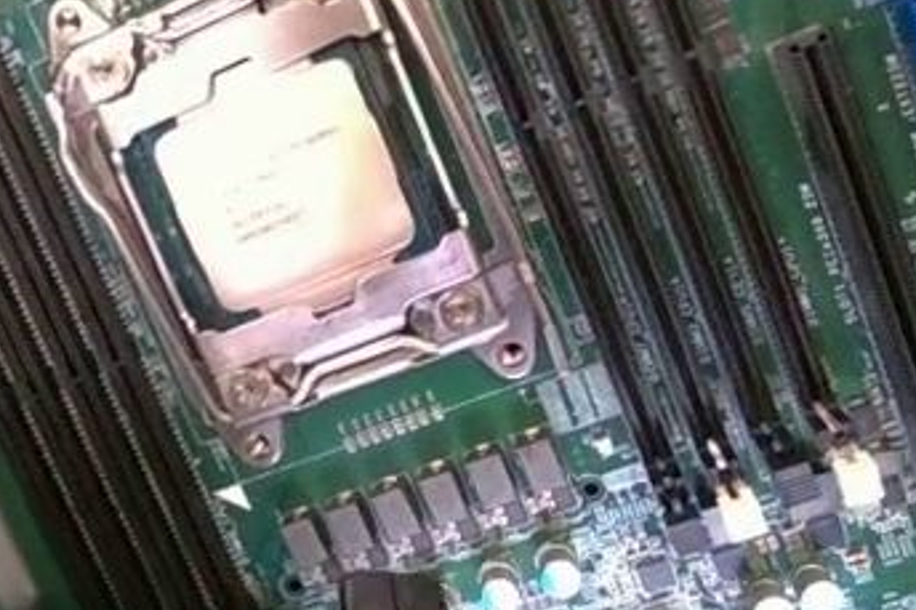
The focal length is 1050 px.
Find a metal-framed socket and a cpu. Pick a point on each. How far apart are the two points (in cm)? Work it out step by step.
Metal-framed socket: pixel (288, 363), depth ≈ 21.1 cm
Cpu: pixel (272, 179), depth ≈ 20.1 cm
Difference across the image ≈ 3.6 cm
Depth difference = 21.1 − 20.1 = 1.0 cm
Straight-line distance = √(difference across the image² + depth difference²) = √(3.6² + 1.0²) = 3.7 cm
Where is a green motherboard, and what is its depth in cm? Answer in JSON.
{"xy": [579, 467], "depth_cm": 21.0}
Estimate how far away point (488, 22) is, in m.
0.191
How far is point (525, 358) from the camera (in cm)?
20.7
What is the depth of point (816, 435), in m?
0.190
